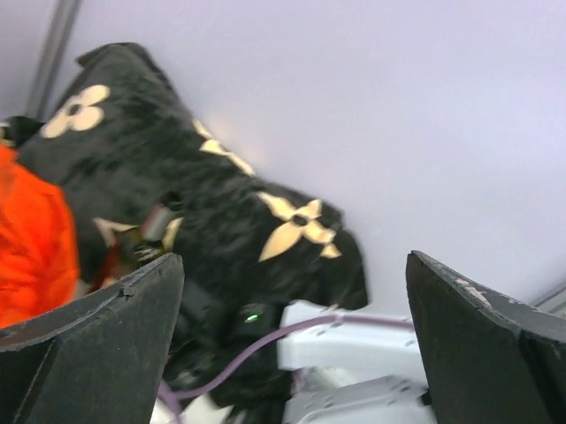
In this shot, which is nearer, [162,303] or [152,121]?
[162,303]

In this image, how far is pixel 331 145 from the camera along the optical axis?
2.260ft

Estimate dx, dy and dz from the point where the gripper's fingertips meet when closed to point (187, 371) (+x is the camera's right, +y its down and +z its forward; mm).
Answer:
(-111, 161, 285)

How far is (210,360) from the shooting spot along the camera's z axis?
0.43 metres

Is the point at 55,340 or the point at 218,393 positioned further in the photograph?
the point at 218,393

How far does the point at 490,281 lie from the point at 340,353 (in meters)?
0.43

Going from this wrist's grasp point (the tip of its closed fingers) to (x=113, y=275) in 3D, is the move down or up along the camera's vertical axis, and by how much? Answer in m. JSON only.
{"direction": "down", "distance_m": 0.065}

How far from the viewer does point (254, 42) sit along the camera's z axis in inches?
26.21

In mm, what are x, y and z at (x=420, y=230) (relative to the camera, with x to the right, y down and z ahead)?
(254, 34, 696)

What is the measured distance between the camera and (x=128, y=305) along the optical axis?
101 mm

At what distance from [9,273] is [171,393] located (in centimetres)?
30.9

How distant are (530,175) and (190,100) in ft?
2.02

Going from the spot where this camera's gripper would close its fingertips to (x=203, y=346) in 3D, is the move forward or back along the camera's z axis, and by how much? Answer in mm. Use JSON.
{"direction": "forward", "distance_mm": 284}

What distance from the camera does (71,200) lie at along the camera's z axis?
1.945ft

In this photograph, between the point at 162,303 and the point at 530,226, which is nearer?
the point at 162,303

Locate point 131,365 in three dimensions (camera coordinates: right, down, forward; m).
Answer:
(-0.040, 0.041, 0.103)

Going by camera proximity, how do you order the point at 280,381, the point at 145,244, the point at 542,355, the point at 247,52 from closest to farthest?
the point at 542,355 → the point at 145,244 → the point at 280,381 → the point at 247,52

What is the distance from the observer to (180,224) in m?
0.59

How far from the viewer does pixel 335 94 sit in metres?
0.65

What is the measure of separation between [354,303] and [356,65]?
436 millimetres

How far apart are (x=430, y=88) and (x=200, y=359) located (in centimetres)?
52.1

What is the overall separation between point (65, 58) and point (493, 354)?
0.93m

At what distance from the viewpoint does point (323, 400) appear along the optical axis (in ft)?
1.64

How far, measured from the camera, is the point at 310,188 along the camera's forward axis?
0.73 meters

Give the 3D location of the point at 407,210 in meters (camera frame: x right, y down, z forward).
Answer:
(0.228, -0.002, 0.690)

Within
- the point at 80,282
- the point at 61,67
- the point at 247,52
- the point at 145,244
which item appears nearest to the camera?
the point at 145,244

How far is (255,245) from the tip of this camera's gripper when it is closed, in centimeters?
45.7
